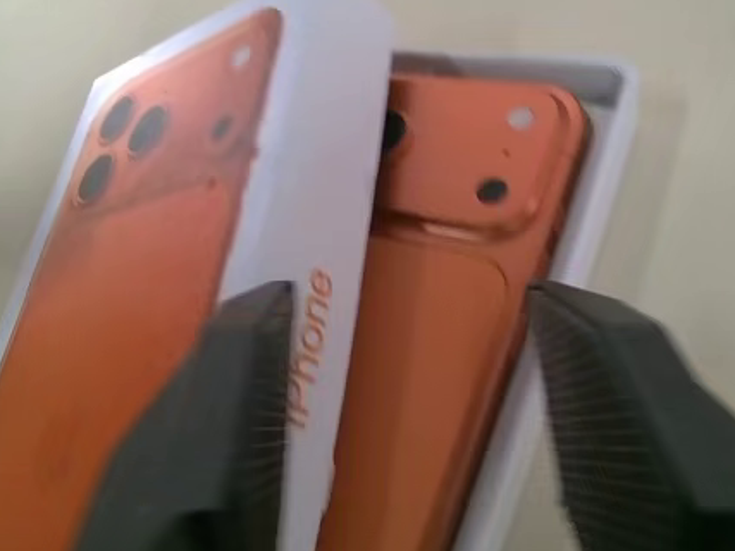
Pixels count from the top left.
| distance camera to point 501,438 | 133 mm |
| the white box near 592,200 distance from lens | 157 mm |
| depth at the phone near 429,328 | 140 mm |
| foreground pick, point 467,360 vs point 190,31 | Point 467,360 |
